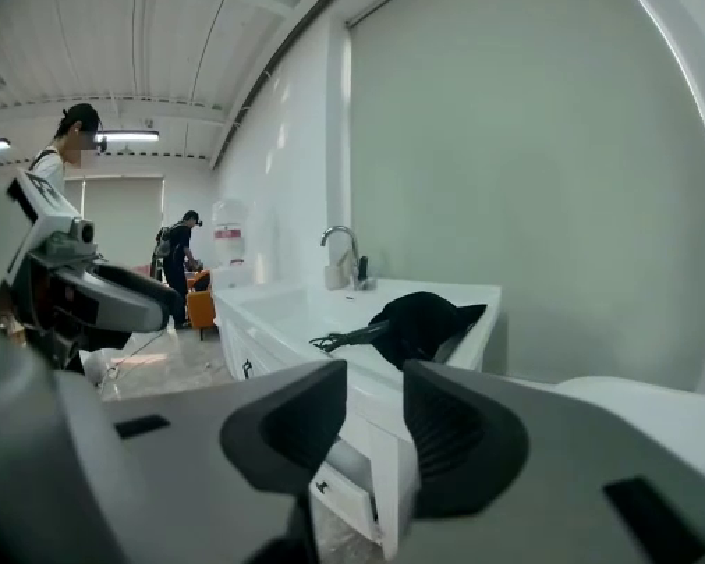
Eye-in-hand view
Q1. So how far away from us is the spot at x=362, y=447 in this picture?
A1. 288 millimeters

Q2. Estimate the camera's range to the spot at x=464, y=265.
A2. 728 millimeters

Q3. Distance of the spot at x=549, y=187 from the lens?
A3. 462 millimeters

Q4. How far back is the spot at x=436, y=195 relative to the spot at x=521, y=223, as seen by the camera?
A4. 203 millimeters

Q5. Tell me how far into the scene the spot at x=392, y=396 sits, measured from the camera.
A5. 239 millimeters

Q6. Checking: how far is the spot at x=353, y=277 from my camera right now?
A6. 828 millimeters

Q7. Estimate the real-world distance between the spot at x=362, y=447 and the spot at x=392, y=396.
A7. 134 millimeters

